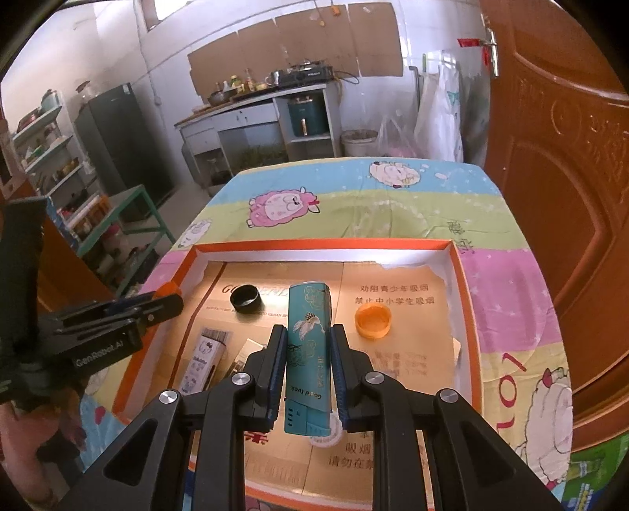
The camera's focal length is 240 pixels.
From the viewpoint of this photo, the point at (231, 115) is 134.4 cm away.
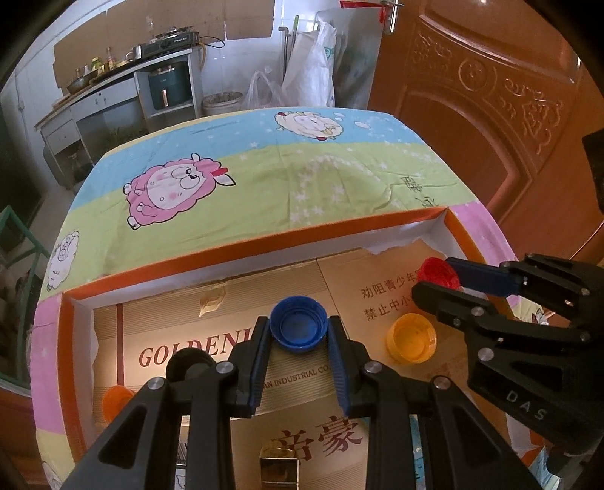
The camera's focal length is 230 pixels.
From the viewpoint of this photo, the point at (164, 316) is 12.8 cm away.
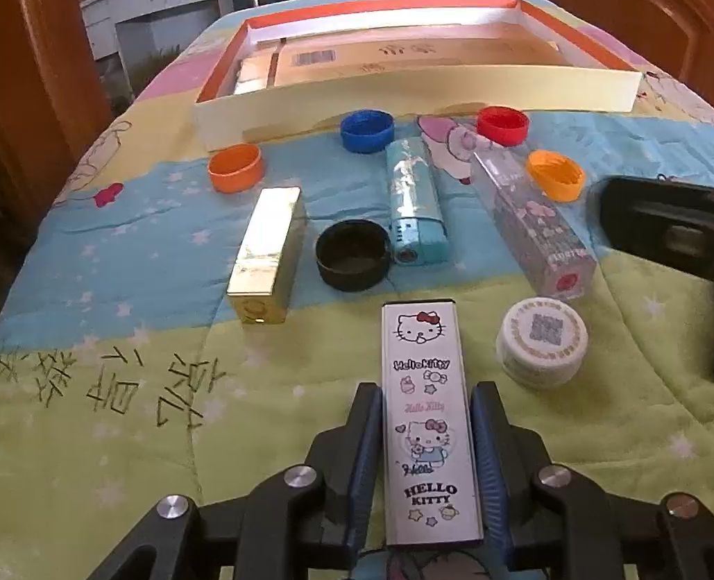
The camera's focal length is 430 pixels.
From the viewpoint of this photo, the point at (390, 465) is 10.8 cm away.
